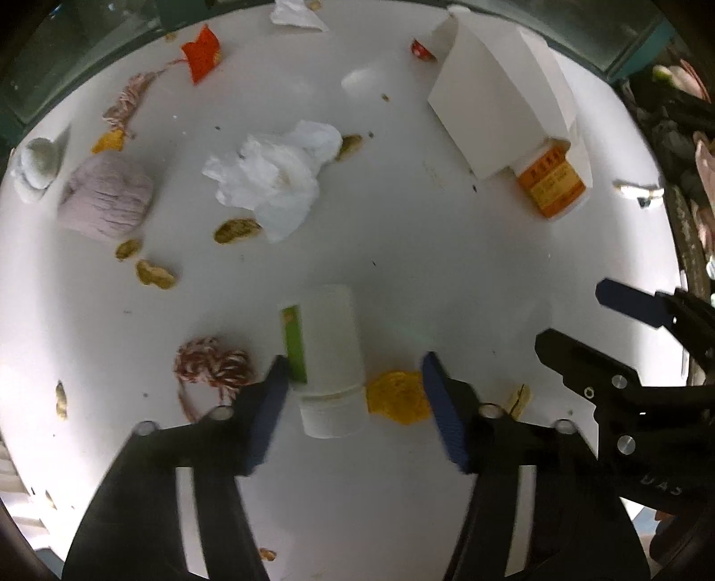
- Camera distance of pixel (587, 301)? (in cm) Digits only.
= 15.3
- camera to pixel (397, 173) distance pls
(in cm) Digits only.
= 15.6
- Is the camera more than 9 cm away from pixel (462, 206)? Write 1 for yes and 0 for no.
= 1
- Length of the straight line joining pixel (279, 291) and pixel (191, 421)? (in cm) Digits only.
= 9.1
